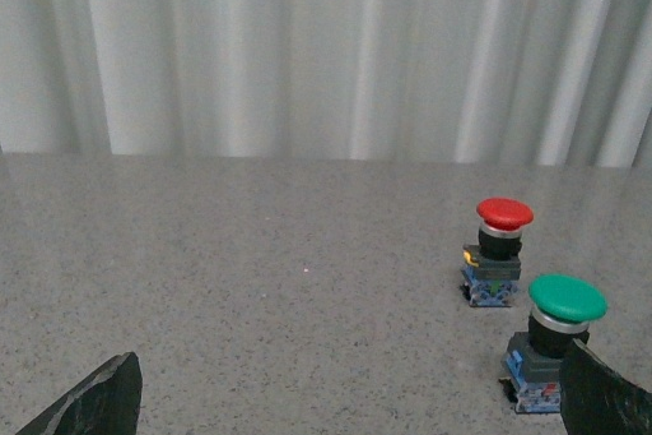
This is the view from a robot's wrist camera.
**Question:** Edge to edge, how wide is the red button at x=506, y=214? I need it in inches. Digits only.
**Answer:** 1.4

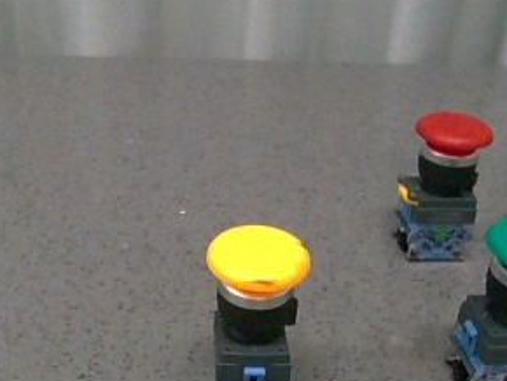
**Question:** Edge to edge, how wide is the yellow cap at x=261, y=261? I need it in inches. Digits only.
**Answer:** 1.5

